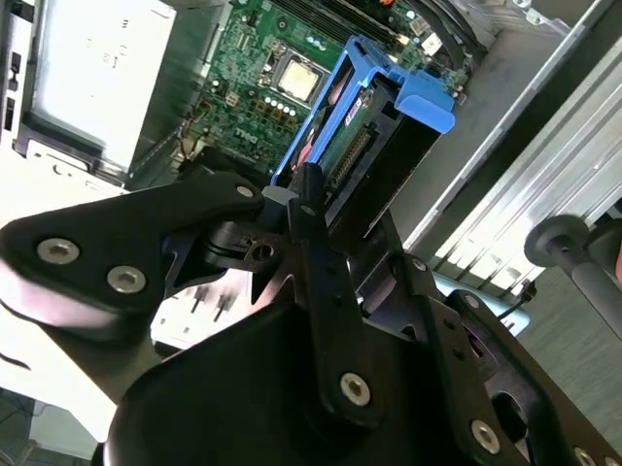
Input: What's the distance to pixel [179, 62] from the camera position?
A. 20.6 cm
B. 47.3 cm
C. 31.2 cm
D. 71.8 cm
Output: C
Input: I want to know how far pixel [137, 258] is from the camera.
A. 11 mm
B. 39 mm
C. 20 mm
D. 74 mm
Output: D
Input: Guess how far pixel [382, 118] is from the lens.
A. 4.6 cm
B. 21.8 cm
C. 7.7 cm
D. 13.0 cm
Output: D
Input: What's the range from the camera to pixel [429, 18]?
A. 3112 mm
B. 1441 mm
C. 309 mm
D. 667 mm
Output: C
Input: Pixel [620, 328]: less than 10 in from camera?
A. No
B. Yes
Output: A
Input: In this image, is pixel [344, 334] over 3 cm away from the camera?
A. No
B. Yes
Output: B
